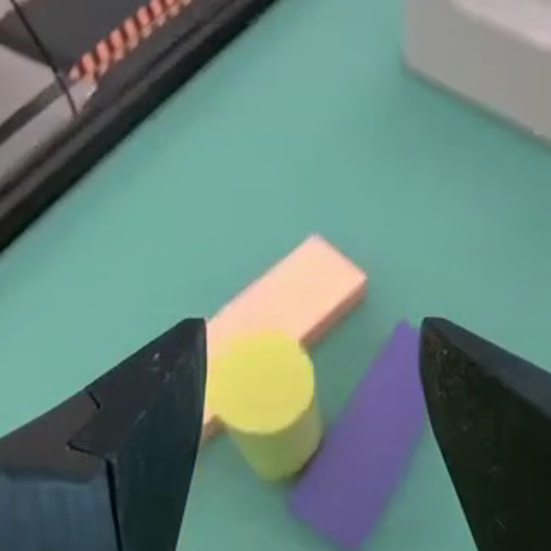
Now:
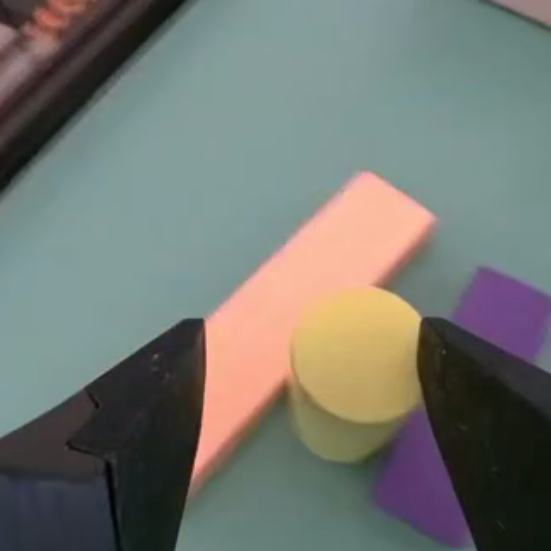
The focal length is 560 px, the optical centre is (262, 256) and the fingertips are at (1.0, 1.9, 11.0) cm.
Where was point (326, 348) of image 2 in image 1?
[245, 388]
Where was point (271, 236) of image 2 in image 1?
[235, 280]
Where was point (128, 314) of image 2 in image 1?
[108, 341]
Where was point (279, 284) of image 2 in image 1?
[234, 325]
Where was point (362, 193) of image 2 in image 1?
[306, 254]
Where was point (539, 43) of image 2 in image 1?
[484, 131]
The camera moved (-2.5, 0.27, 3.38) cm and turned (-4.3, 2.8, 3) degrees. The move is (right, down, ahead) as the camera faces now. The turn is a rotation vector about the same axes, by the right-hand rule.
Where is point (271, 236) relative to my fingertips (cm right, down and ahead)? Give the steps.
Same point in image 1: (235, 280)
Lens distortion: small
Without the rotation = (235, 280) rotated by (4.3, -2.8, -3) degrees = (208, 240)
Disparity in x = 208 − 271 = -63 px
Pixels from centre = 208 − 262 = -54 px
Depth = (focal length × move right − pixels from centre × move ahead) ÷ disparity = (560 × (-2.5) − (-54) × 3.38) ÷ (-63) = (-1400 − (-182.52)) ÷ (-63) = -1217.48 ÷ (-63) = 19.3 cm
Right of the camera = (x − centre x) × depth ÷ focal length = (271 − 262) × 19.3 ÷ 560 = 0.3 cm
Down from the camera = (y − centre y) × depth ÷ focal length = (236 − 256) × 19.3 ÷ 560 = -0.7 cm
From the fingertips = (right, down, depth) − fingertips = (0.3, -0.7, 19.3) − (1.0, 1.9, 11.0) = (-0.7, -2.6, 8.3) cm
If I closed now, would that point be between the fingertips? no
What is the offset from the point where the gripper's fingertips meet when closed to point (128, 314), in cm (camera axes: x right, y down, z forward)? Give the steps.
Same point in image 1: (108, 341)
Lens distortion: small
Without the rotation = (108, 341) rotated by (4.3, -2.8, -3) degrees = (83, 308)
Disparity in x = 83 − 128 = -45 px
Pixels from centre = 83 − 262 = -179 px
Depth = (focal length × move right − pixels from centre × move ahead) ÷ disparity = (560 × (-2.5) − (-179) × 3.38) ÷ (-45) = (-1400 − (-605.02)) ÷ (-45) = -794.98 ÷ (-45) = 17.7 cm
Right of the camera = (x − centre x) × depth ÷ focal length = (128 − 262) × 17.7 ÷ 560 = -4.2 cm
Down from the camera = (y − centre y) × depth ÷ focal length = (314 − 256) × 17.7 ÷ 560 = 1.8 cm
From the fingertips = (right, down, depth) − fingertips = (-4.2, 1.8, 17.7) − (1.0, 1.9, 11.0) = (-5.2, -0.1, 6.7) cm
If I closed now, would that point be between the fingertips? no
